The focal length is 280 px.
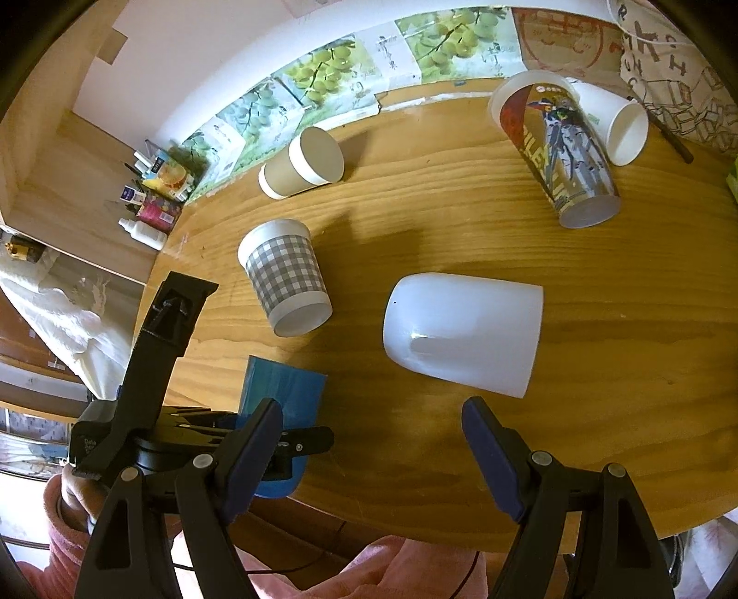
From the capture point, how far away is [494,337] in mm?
134

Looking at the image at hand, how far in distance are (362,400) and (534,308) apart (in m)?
0.141

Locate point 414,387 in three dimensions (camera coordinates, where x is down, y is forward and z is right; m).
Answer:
(0.044, 0.199, 0.029)

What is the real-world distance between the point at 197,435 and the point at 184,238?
48.1 cm

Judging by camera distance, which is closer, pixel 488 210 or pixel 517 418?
pixel 517 418

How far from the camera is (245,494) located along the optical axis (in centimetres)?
6.7

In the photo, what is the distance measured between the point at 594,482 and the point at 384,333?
13.5 cm

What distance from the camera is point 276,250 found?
0.211 m

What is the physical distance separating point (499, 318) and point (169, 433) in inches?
7.02

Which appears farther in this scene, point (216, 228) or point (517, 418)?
point (216, 228)

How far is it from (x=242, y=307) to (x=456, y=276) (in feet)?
0.797

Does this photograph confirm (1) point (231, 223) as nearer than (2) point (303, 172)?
No

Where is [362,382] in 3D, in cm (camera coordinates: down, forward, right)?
(4.4, 21.7, -0.8)

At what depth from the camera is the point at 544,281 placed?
0.574ft

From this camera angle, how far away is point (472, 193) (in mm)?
214

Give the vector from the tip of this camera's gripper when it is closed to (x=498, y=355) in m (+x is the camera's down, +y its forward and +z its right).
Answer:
(-0.021, 0.004, 0.062)

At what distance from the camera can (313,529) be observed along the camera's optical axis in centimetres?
90.7

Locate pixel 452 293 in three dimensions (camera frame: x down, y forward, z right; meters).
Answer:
(-0.018, 0.149, 0.043)

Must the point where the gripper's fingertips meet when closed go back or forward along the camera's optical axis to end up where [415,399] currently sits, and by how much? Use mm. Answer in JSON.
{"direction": "forward", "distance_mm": 67}

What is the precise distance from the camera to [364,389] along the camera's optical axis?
0.215 m

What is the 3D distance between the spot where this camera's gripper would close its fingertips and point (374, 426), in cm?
8.5

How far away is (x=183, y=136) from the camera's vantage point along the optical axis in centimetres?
39.5

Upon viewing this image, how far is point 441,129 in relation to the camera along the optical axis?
9.66 inches

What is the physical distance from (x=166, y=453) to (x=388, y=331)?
14.1 centimetres

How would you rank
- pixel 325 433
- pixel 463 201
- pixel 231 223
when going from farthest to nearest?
1. pixel 231 223
2. pixel 463 201
3. pixel 325 433

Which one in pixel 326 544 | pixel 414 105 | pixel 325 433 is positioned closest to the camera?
pixel 325 433

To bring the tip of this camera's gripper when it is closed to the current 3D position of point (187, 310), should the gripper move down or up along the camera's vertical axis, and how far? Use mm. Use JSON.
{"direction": "up", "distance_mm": 45}
